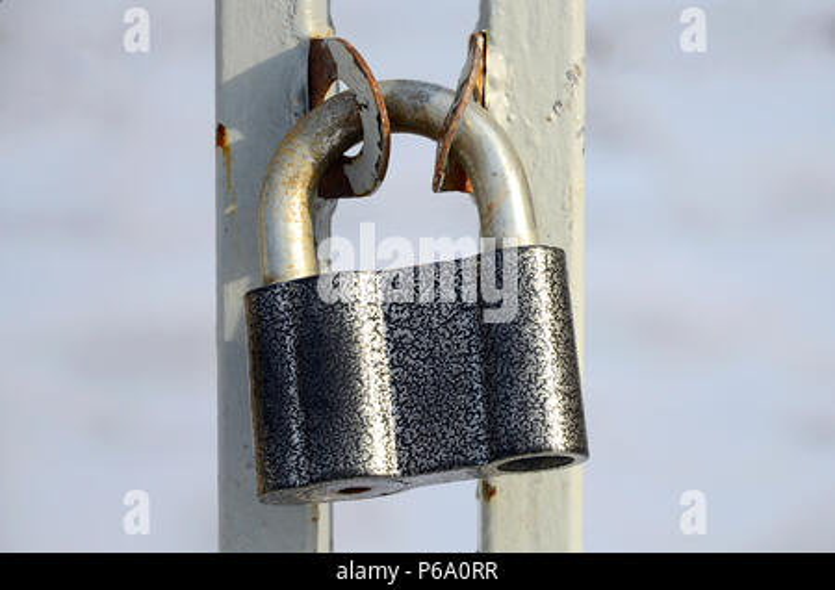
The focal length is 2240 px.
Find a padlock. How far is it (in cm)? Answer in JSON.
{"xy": [401, 347], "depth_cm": 56.5}
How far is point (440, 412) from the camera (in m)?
0.56
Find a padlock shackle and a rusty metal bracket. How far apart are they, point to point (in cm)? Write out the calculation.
Padlock shackle: at (346, 132), depth ~ 57.8 cm
Rusty metal bracket: at (372, 115), depth ~ 56.4 cm
Gap across the image ~ 0.8 cm
Depth gap = 57.8 - 56.4 = 1.4 cm
Distance = sqrt(gap across the image**2 + depth gap**2) = sqrt(0.8**2 + 1.4**2) = 1.6 cm
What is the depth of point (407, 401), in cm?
56.3
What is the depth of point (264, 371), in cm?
55.9
